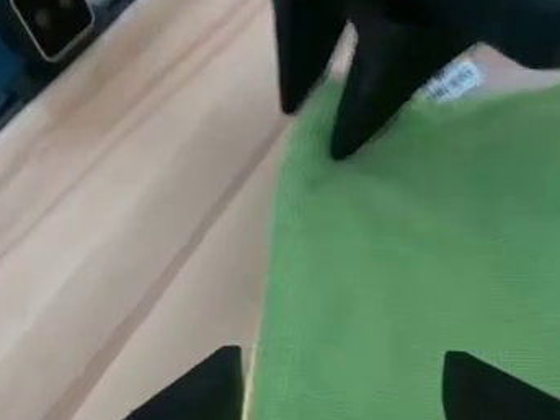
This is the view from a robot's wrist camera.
Which way to the green towel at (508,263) from the tool tip, left or right?
Should be right.
What's the along-axis gap between the gripper tips and the green towel (cm)?
Approximately 11.5 cm.
